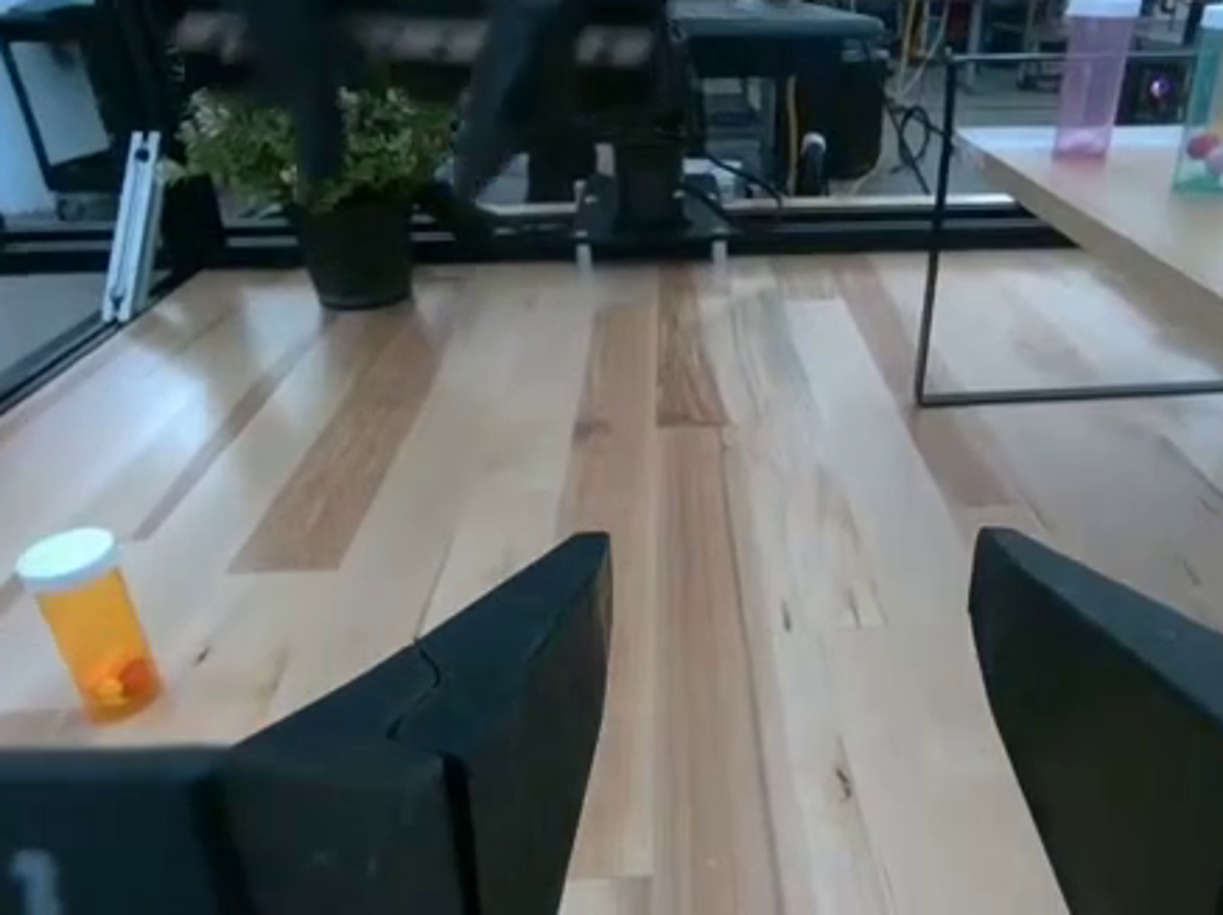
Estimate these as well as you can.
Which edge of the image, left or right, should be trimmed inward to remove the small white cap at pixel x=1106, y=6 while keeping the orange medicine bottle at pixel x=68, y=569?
right
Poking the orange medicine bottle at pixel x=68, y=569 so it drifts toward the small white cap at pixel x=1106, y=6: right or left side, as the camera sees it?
left
